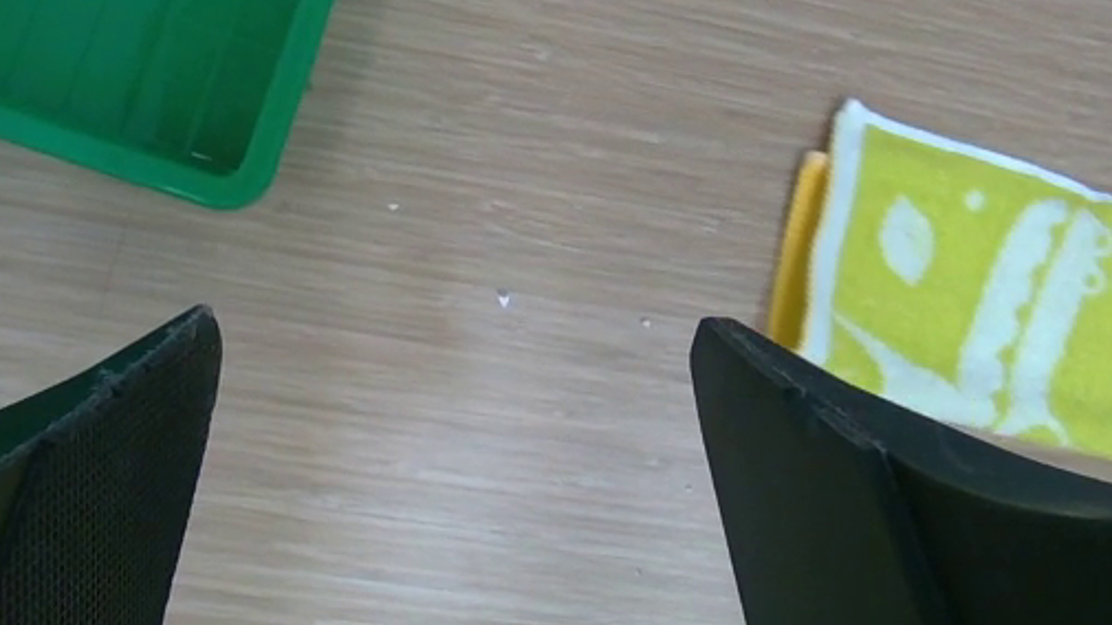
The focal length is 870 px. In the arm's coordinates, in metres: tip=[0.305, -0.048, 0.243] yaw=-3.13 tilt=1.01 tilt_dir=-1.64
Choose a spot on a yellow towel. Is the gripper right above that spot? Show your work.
Yellow towel: pixel (1003, 298)
Where the gripper would land: (402, 336)
Error right in the image: about 0.287 m
Error up in the image: about 0.018 m
Image right, in the arm's axes = (cos(yaw), sin(yaw)) = (cos(-3.13), sin(-3.13)) = (-1.000, -0.012)
Image up, in the arm's axes = (-sin(yaw), cos(yaw)) = (0.012, -1.000)
Move = error right * image right + error up * image up = 0.287 * (-1.000, -0.012) + 0.018 * (0.012, -1.000) = (-0.287, -0.021) m
Goal = tip + move = (0.305, -0.048) + (-0.287, -0.021) = (0.018, -0.069) m
Distance to move = sqrt((-0.287)^2 + (-0.021)^2) = 0.288 m
Lined up (within 0.02 m)? 0.288 >= 0.02, so no
